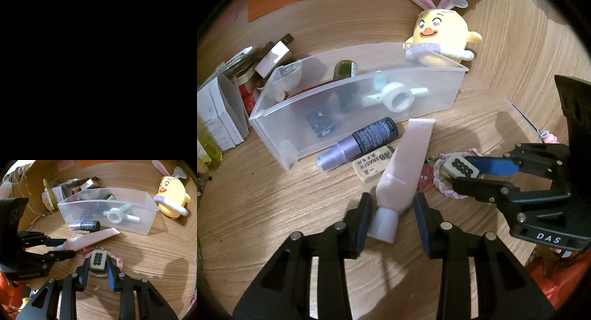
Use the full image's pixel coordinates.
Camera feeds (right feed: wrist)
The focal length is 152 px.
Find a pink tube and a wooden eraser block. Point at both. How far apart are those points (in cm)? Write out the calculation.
Pink tube: at (406, 162), depth ≈ 13.9 cm
Wooden eraser block: at (373, 165), depth ≈ 13.9 cm
Gap in the image plane ≈ 3.0 cm
Depth gap = 13.9 - 13.9 = 0.0 cm
Total distance = sqrt(gap in the image plane^2 + depth gap^2) = sqrt(3.0^2 + 0.0^2) = 3.0 cm
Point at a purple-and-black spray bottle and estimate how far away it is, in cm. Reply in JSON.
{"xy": [359, 143], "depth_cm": 14.0}
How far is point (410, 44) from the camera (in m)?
0.251
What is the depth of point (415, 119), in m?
0.183
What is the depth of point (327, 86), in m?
0.105
